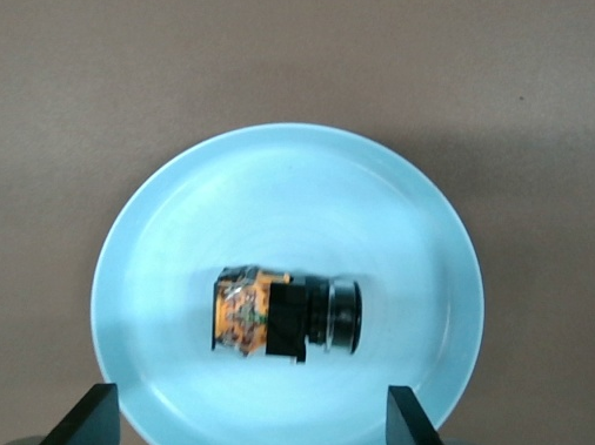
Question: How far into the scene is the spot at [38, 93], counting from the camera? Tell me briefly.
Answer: I'd say 21.1 cm.

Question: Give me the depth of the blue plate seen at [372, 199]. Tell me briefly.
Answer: I'd say 21.9 cm.

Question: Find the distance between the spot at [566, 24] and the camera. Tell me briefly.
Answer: 22.0 cm, roughly.

